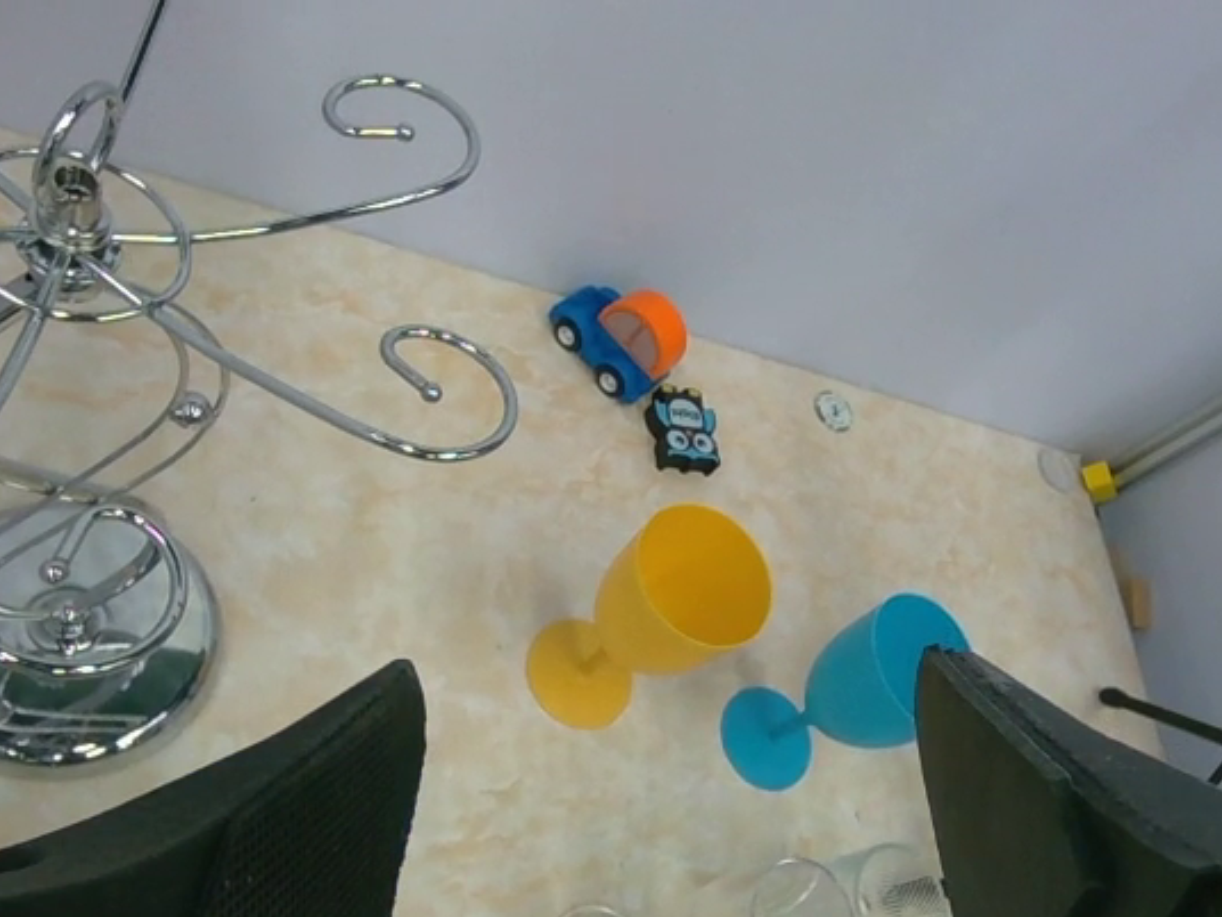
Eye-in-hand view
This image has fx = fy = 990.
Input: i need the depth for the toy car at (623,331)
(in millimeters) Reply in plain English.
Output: 734 mm from the camera.
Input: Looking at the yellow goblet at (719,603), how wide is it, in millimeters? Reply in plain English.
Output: Looks like 66 mm.
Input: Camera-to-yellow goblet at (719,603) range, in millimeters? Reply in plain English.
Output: Looks like 552 mm.
